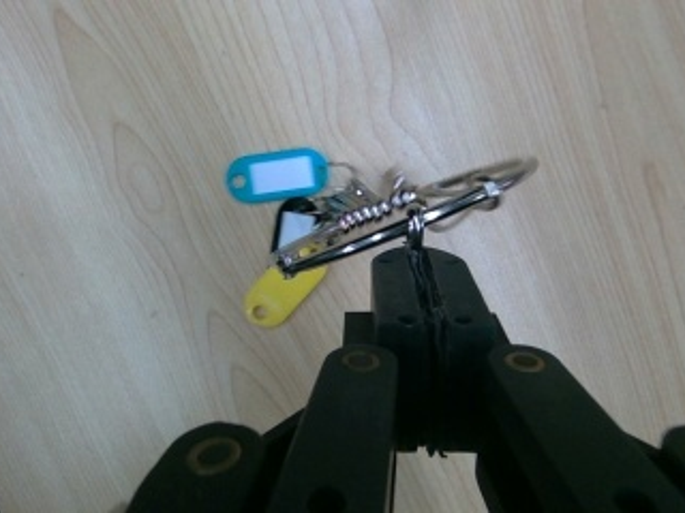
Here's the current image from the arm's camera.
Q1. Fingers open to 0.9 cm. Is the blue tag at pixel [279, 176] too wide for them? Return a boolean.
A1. true

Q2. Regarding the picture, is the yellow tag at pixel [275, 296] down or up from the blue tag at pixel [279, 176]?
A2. down

